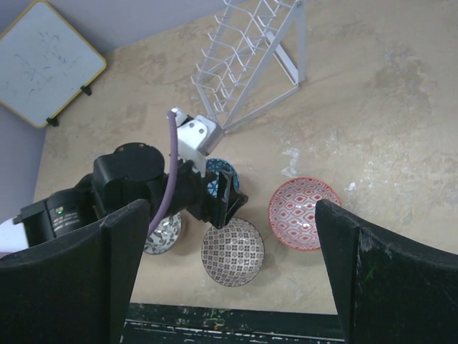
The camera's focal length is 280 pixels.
left or right from the gripper to the blue bowl at (215, 164): Left
the blue bowl at (215, 164) along-axis offset from the fingertips: 11.0 inches
